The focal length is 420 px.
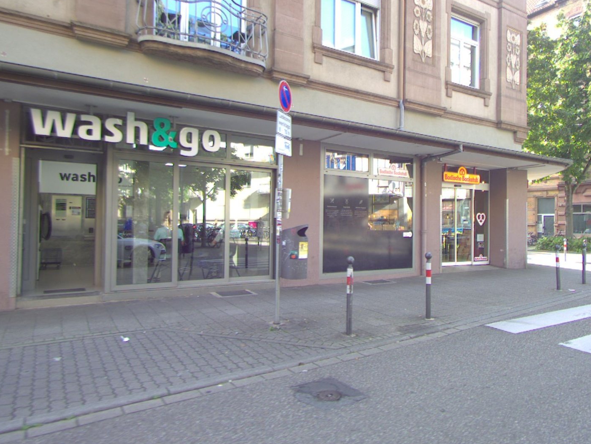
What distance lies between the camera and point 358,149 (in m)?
9.49

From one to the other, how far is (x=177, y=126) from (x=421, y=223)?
641 centimetres

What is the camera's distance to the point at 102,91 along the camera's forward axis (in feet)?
19.5

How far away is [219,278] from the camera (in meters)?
7.92

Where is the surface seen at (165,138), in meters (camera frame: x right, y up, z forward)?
(-2.12, 1.32, 6.84)

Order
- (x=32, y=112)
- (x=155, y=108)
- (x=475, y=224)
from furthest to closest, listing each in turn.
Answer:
1. (x=475, y=224)
2. (x=155, y=108)
3. (x=32, y=112)

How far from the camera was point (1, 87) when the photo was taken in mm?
5700

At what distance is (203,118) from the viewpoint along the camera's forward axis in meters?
7.28

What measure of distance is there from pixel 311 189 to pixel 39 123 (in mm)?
4976

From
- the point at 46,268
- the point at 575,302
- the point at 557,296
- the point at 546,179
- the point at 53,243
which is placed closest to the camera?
the point at 575,302

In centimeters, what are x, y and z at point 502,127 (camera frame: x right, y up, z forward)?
(632, 277, 1251)

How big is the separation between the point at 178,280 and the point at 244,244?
4.40m

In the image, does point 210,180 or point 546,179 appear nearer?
point 210,180

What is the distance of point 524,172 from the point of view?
46.9 feet

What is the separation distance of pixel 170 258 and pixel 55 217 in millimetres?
5355

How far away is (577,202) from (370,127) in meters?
30.5

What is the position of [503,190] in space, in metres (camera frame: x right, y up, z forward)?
(6.28, 0.92, 12.42)

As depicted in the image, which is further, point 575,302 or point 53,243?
point 53,243

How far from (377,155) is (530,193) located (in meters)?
29.1

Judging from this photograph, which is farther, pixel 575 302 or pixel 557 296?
pixel 557 296

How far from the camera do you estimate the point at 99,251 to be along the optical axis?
7.29 meters

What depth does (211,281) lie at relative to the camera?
777 centimetres

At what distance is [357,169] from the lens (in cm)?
951
